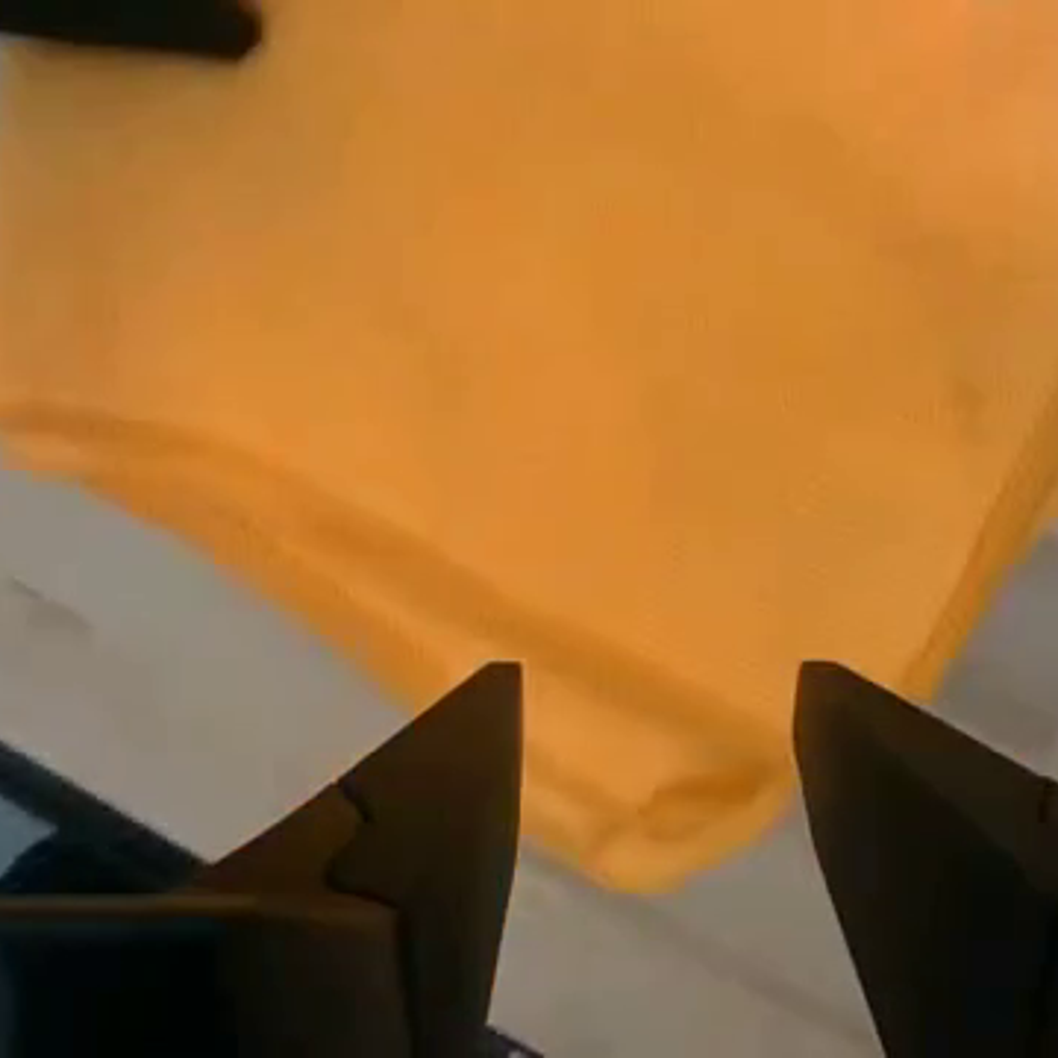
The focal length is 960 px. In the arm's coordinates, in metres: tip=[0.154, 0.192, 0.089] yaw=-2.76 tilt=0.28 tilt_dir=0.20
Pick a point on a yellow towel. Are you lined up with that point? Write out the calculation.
Yellow towel: at (574, 312)
Spot straight below the gripper: (759, 503)
Offset right in the image: about -0.039 m
Offset up in the image: about 0.035 m
Image right, in the arm's axes = (cos(yaw), sin(yaw)) = (cos(-2.76), sin(-2.76)) = (-0.928, -0.372)
Image up, in the arm's axes = (-sin(yaw), cos(yaw)) = (0.372, -0.928)
Move = offset right * image right + offset up * image up = -0.039 * (-0.928, -0.372) + 0.035 * (0.372, -0.928) = (0.049, -0.018) m
New position = tip + move = (0.154, 0.192) + (0.049, -0.018) = (0.203, 0.174) m
Distance to move = sqrt(0.049^2 + (-0.018)^2) = 0.052 m
Lined up (within 0.02 m)? 0.052 >= 0.02, so no
